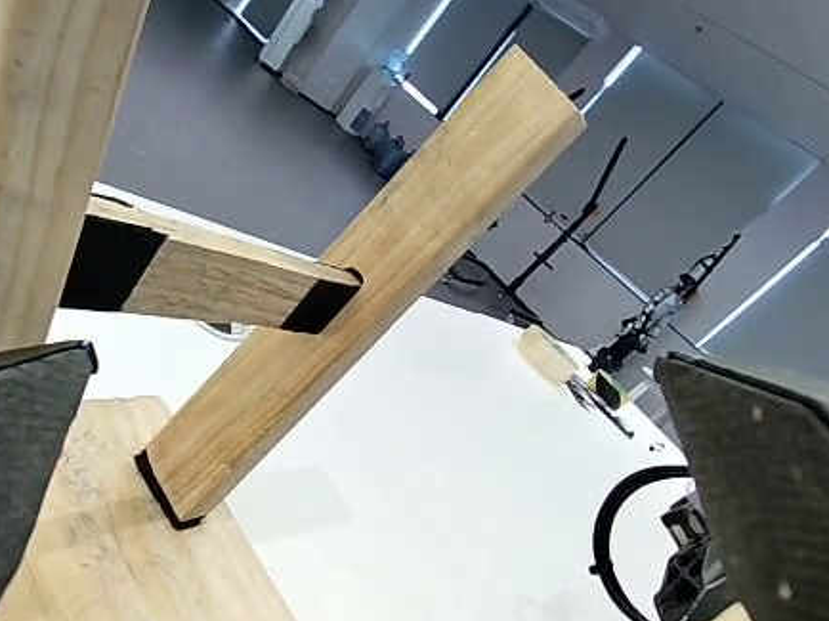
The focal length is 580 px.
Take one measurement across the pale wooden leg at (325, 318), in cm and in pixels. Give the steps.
Actual size ≈ 22.3 cm
Endpoints: (157, 492), (552, 85)
Size in pixels = √((552 - 157)² + (492 - 85)²) = 567 px
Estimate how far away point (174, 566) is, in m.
0.234
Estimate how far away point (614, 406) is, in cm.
121.0
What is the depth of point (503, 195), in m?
0.194
